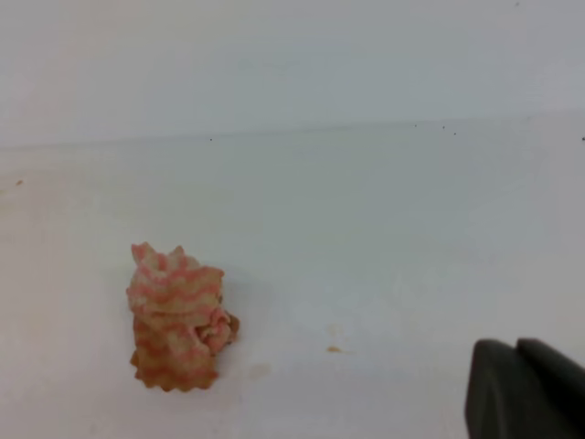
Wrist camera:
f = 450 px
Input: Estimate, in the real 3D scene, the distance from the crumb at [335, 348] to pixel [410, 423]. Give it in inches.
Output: 2.4 inches.
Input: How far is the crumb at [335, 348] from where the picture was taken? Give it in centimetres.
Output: 29.2 centimetres.
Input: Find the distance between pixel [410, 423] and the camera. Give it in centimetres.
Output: 25.3 centimetres.
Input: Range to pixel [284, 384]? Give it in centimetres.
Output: 27.0 centimetres.
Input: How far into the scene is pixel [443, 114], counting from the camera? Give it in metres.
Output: 0.492 metres.
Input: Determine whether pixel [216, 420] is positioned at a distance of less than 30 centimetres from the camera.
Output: Yes.
